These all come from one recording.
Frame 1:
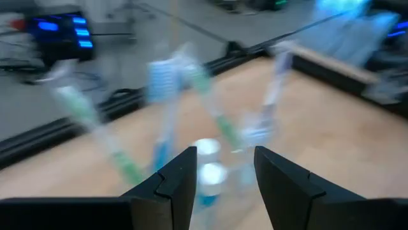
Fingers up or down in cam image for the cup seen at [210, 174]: Down.
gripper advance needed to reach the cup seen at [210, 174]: 5 centimetres.
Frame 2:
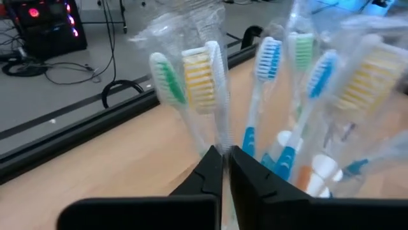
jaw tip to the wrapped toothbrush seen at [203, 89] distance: 4 centimetres.
